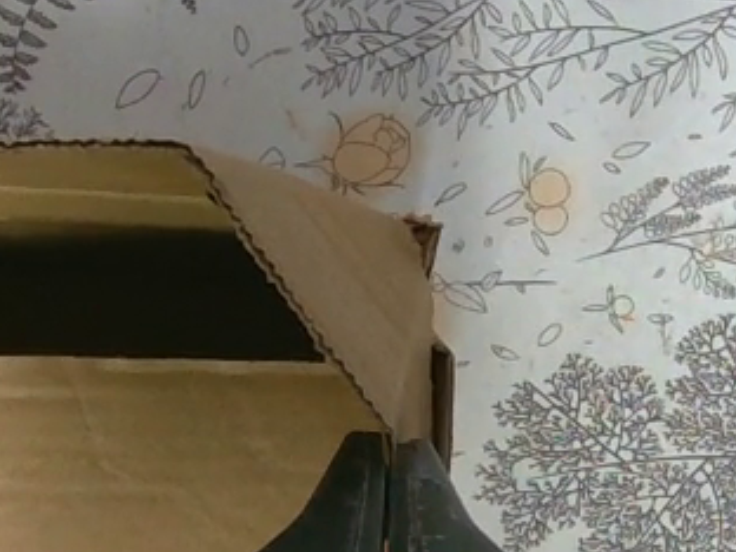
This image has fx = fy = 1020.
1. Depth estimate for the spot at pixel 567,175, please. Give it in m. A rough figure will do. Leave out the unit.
0.25
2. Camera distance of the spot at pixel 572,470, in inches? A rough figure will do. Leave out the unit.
11
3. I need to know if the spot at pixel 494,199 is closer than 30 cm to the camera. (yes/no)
yes
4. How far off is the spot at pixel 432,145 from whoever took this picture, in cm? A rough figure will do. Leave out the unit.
25
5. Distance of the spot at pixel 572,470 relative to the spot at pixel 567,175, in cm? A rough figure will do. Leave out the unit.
8
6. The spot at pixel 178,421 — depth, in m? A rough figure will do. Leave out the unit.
0.16
